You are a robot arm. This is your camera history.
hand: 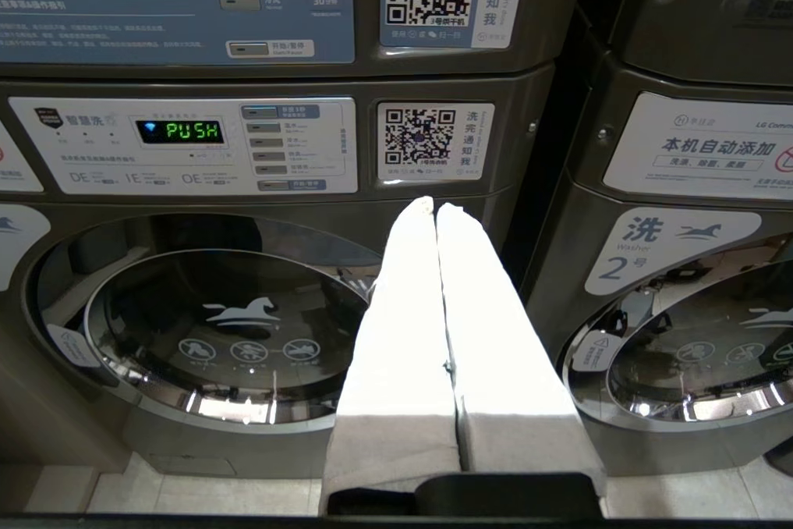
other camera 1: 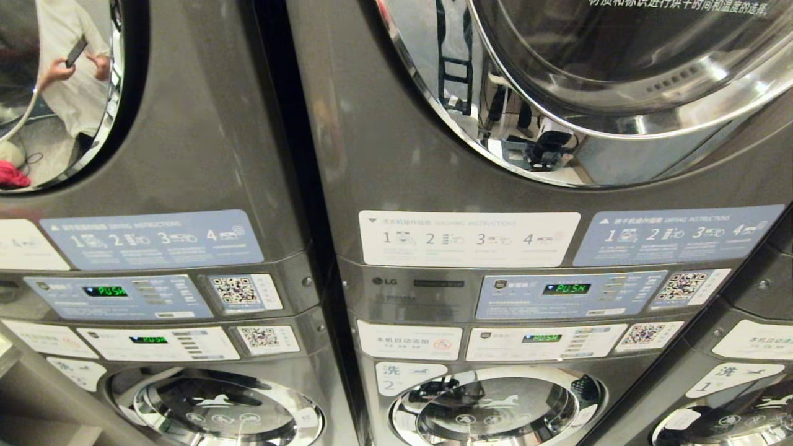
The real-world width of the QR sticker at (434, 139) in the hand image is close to 0.102 metres.
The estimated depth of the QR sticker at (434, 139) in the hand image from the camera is 0.466 metres.
